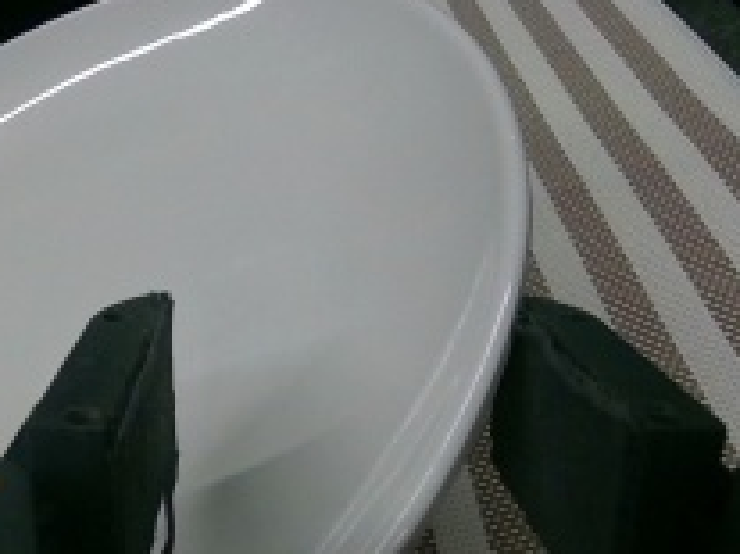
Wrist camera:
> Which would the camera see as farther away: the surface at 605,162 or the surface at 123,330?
surface at 605,162
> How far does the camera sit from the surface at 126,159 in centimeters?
19.4
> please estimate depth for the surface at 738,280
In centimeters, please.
21.4
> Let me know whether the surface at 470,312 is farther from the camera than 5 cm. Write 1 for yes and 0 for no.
1
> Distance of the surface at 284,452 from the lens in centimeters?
11.2
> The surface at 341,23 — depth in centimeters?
17.1
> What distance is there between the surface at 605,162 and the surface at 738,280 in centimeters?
6.2
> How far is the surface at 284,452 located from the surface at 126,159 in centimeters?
11.1
